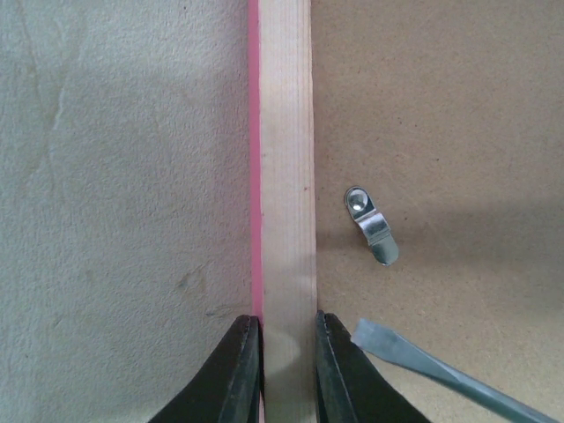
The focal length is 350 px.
Prompt: What's the range from the camera to point <100, 175>? Tell me briefly.
Response: 9.4 cm from the camera.

Prompt: How long would a straight line from point <63, 84> to point <118, 314> be? Tell me briefly.
Response: 6.4 cm

Prompt: What depth does the camera see point <28, 164> at? Tell me briefly.
Response: Point <28, 164> sits about 9.0 cm away.

Prompt: Give the depth of point <131, 164> relative to the camera. Tell me briefly.
Response: 9.6 cm, roughly.

